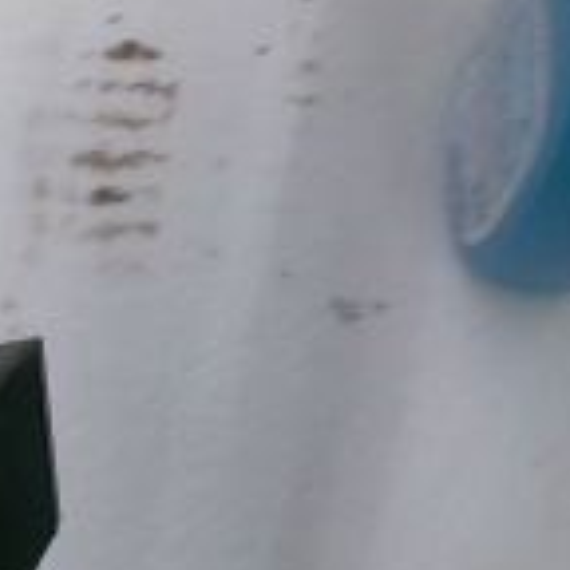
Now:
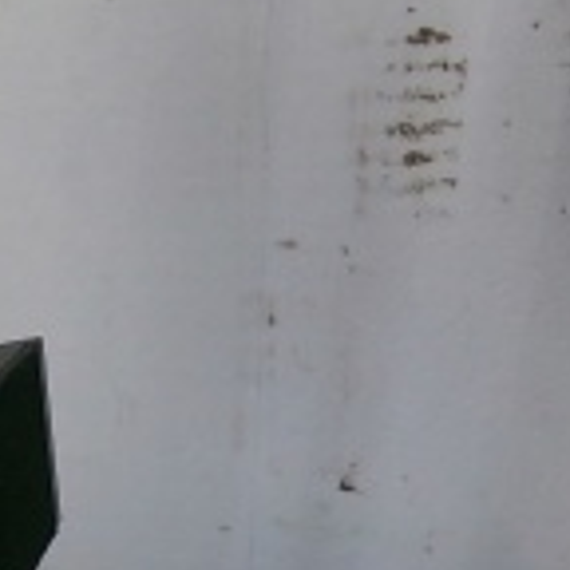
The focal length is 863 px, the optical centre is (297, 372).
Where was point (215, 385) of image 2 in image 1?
out of view
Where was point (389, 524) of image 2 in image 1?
out of view
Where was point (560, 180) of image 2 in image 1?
[282, 235]
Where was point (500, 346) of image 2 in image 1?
[200, 443]
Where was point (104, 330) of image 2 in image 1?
out of view
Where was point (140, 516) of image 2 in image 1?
out of view
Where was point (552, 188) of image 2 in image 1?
[273, 244]
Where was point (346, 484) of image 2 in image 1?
out of view
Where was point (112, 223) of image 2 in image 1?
out of view
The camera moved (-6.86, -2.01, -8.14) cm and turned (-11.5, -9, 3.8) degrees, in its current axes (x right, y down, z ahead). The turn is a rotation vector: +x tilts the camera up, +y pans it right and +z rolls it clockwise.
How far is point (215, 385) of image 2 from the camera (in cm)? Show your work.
In image 1: out of view, so can't triangulate
Depth by eye ~ 36.5 cm
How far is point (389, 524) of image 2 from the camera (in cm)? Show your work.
In image 1: out of view, so can't triangulate
Depth by eye ~ 36.0 cm
